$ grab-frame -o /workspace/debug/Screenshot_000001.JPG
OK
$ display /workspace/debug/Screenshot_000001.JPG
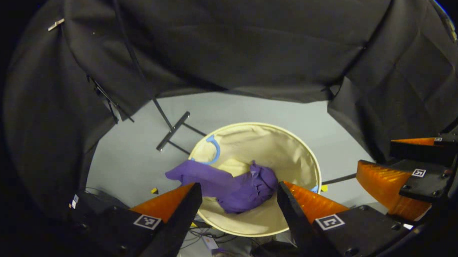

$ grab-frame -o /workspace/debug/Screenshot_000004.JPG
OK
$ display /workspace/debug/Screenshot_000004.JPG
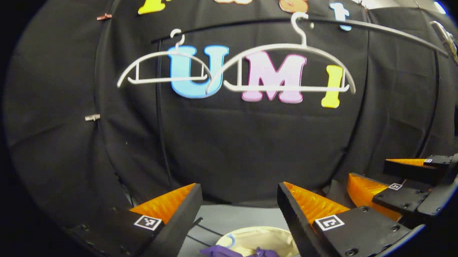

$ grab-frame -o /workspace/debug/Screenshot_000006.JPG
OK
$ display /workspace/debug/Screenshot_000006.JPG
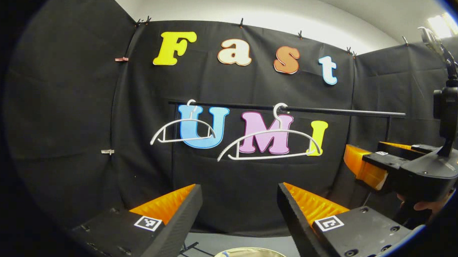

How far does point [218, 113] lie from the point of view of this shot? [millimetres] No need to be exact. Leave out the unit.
991

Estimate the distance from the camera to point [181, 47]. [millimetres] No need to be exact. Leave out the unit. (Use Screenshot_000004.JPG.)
699

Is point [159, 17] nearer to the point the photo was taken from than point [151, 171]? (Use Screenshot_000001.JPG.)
Yes.

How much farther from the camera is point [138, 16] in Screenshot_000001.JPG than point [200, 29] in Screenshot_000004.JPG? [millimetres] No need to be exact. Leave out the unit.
125

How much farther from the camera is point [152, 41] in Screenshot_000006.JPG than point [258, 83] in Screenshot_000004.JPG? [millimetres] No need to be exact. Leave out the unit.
132

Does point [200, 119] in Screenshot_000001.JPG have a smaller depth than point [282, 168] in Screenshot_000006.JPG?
Yes.

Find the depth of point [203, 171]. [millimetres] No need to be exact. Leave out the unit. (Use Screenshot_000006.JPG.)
1004

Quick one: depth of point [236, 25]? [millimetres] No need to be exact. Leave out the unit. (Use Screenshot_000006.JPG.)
941

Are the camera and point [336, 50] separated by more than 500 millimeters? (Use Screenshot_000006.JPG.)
Yes.

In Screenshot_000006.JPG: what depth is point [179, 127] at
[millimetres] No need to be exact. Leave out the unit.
993

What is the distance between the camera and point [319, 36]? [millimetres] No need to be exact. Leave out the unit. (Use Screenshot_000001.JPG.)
445

